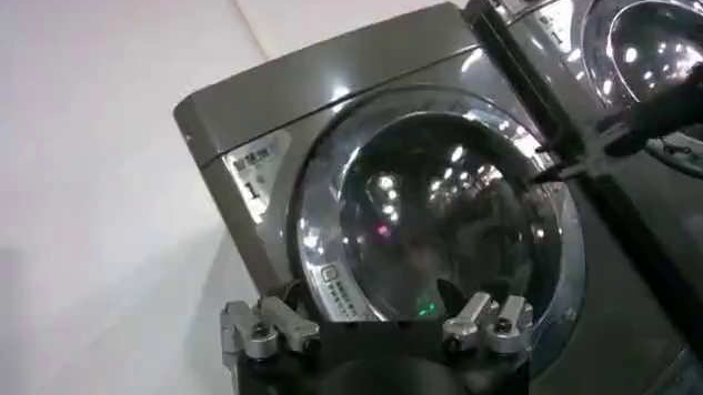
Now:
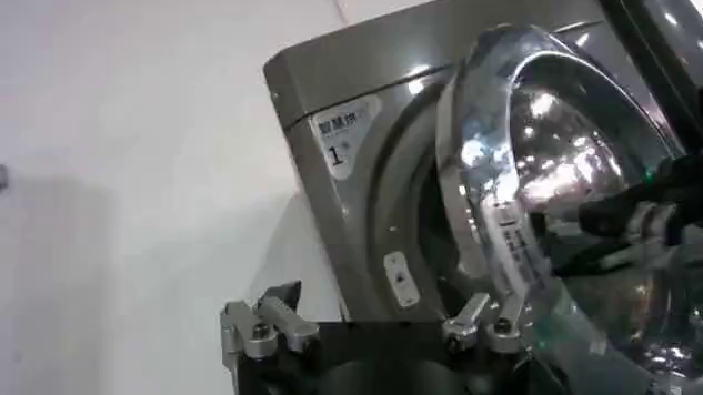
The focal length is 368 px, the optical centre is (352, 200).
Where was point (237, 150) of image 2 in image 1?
[162, 187]
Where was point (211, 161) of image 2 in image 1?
[135, 202]
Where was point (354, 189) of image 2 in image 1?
[274, 218]
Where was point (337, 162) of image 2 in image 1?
[253, 196]
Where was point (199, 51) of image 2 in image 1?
[111, 90]
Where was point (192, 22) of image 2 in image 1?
[101, 60]
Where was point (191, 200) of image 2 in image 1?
[117, 244]
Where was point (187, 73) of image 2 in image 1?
[100, 113]
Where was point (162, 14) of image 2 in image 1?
[66, 54]
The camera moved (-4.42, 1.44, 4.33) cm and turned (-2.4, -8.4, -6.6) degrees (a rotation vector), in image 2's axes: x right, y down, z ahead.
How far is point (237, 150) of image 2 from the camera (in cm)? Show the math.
Same point in image 1: (162, 187)
Lens distortion: small
Without the rotation = (162, 187) rotated by (2.4, 8.4, 6.6) degrees = (229, 155)
Disparity in x = 229 − 237 = -8 px, too small to triangulate
Depth ≈ 125.1 cm
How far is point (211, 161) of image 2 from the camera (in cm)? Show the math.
Same point in image 1: (135, 202)
Lens distortion: small
Without the rotation = (135, 202) rotated by (2.4, 8.4, 6.6) degrees = (204, 167)
Disparity in x = 204 − 211 = -7 px, too small to triangulate
Depth ≈ 123.2 cm
